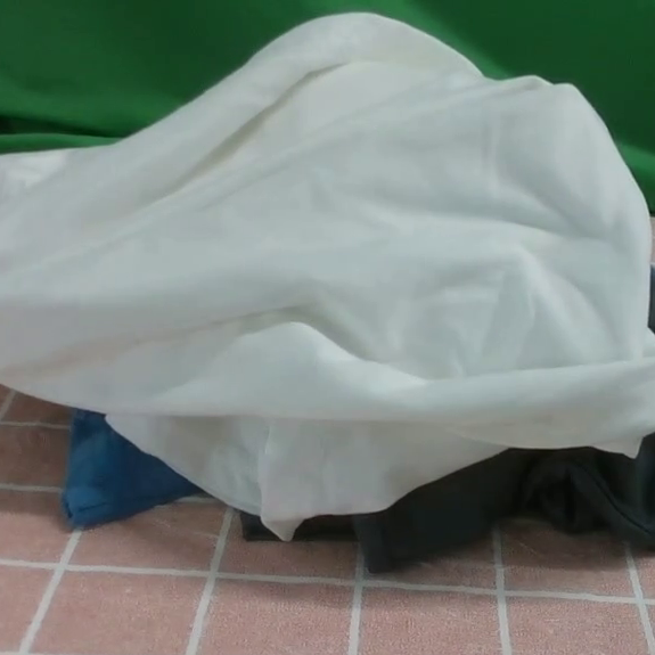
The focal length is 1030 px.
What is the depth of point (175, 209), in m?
0.360
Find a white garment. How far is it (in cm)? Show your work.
Pixel: (321, 280)
Edge pixels: (41, 397), (631, 178)
Size in the image = sqrt((631 - 41)**2 + (397 - 178)**2) = 629 px
Physical size ~ 21.7 cm
Distance from the camera = focal length * physical size / size in the image = 1030 * 21.7 / 629 = 35.5 cm
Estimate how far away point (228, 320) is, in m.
0.332
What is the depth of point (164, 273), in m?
0.337
